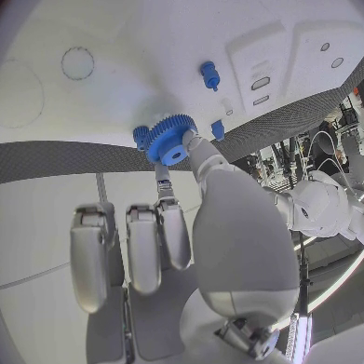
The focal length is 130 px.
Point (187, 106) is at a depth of 14.4 cm.
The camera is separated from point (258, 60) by 8.2 cm.
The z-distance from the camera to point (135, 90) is 10.0 cm.
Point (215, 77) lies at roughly 9.1 cm from the camera.
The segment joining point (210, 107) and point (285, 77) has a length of 10.4 cm.
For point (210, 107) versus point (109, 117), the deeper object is point (210, 107).
